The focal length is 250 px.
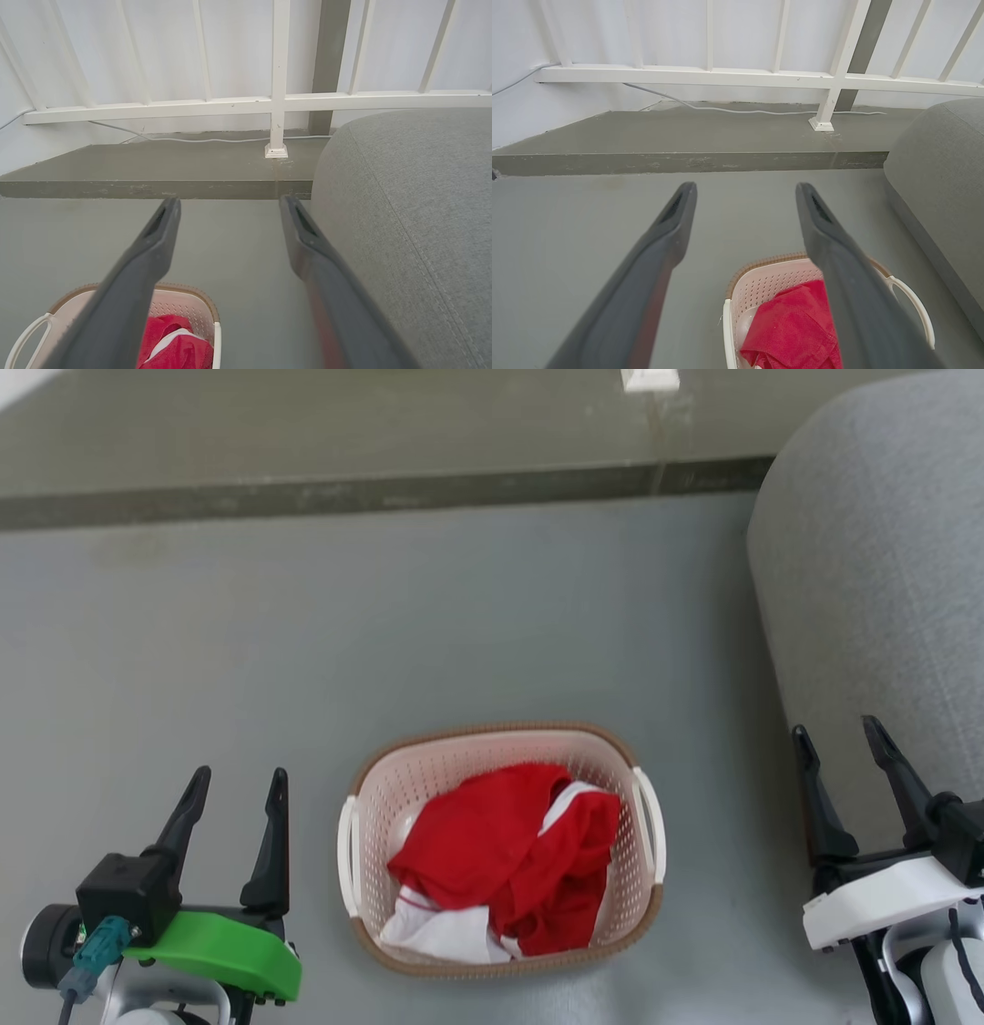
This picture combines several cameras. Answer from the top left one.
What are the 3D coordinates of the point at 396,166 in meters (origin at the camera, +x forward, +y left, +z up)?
(0.328, -0.184, 0.022)

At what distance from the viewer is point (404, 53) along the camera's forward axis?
78.0 cm

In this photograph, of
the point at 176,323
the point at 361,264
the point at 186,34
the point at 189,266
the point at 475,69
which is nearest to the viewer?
the point at 361,264

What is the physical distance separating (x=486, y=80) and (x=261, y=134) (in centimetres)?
65.8

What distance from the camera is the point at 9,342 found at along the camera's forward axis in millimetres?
451

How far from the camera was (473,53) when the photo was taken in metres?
0.69

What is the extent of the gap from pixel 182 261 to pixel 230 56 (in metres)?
0.71

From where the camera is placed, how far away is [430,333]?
20.2 centimetres

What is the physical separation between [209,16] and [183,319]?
87.4 centimetres

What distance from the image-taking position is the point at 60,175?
2.615 ft

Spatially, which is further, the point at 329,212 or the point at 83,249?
the point at 83,249

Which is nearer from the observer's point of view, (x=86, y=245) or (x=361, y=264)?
(x=361, y=264)

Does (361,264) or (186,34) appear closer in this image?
(361,264)

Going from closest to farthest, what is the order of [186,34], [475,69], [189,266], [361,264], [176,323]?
[361,264]
[176,323]
[189,266]
[475,69]
[186,34]

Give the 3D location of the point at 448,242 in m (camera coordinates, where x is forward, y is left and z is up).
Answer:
(0.235, -0.178, -0.051)

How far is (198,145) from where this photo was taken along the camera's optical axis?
3.009 feet

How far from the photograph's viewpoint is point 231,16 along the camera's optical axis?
813mm

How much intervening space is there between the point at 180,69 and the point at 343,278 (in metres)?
0.99

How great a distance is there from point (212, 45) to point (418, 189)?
0.81 metres

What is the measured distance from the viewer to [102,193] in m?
0.79

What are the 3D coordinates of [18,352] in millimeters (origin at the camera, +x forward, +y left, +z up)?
(309, 319, -237)

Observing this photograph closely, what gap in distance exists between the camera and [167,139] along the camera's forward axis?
0.96m

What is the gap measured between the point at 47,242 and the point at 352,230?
30.94 inches
